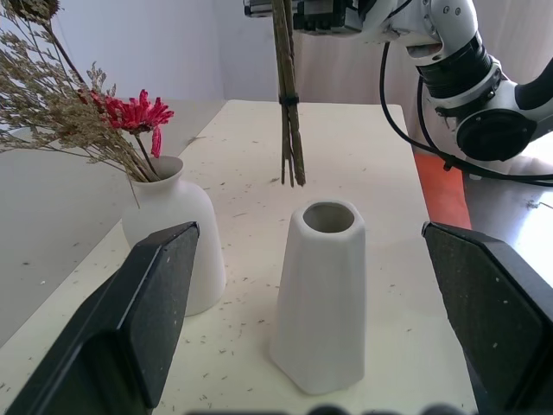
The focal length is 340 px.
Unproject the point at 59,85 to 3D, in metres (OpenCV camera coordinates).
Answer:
(-0.122, -0.070, 0.186)

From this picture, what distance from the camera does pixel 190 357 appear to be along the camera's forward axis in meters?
0.29

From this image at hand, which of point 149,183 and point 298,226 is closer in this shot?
point 298,226

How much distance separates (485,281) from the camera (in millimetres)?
74

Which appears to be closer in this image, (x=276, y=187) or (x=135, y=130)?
(x=135, y=130)

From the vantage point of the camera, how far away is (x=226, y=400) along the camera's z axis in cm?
25.7

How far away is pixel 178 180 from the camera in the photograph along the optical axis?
0.876ft

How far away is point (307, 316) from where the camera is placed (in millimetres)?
216

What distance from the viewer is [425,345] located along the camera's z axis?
28.5 centimetres

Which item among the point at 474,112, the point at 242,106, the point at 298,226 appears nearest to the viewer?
the point at 298,226

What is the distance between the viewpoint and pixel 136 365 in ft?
0.20

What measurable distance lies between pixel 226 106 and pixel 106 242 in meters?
0.49

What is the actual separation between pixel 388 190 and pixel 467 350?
41.6 centimetres

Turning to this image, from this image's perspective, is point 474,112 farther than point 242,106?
No

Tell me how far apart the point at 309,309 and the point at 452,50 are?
0.840 ft

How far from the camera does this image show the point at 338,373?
9.58 inches

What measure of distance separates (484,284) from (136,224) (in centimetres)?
24.6

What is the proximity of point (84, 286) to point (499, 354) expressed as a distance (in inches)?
15.09

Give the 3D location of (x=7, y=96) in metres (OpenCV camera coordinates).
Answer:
(-0.142, -0.060, 0.174)

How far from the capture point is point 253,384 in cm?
26.6

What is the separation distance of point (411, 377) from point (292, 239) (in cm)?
15.9

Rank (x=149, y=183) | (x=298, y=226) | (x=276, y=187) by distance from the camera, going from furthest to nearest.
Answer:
(x=276, y=187), (x=149, y=183), (x=298, y=226)

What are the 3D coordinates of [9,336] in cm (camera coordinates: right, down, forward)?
(-25.1, 11.7, 31.1)
